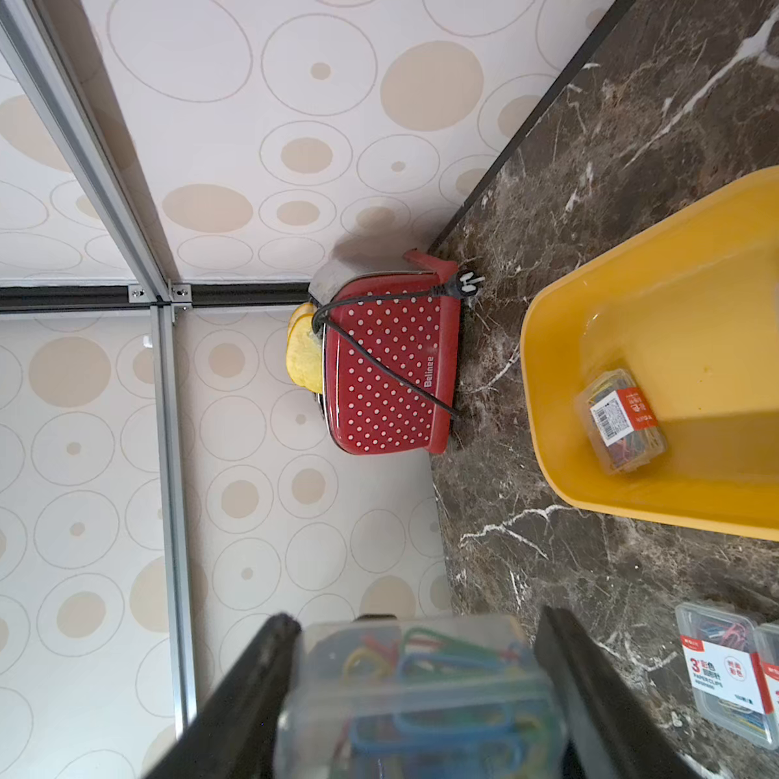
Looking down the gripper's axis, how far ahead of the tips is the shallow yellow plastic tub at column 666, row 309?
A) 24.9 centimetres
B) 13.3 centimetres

A

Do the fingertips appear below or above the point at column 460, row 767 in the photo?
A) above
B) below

A

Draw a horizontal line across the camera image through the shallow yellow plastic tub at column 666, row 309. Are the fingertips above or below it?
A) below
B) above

A

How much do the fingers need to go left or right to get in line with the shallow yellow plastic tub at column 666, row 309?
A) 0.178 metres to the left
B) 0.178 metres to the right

B

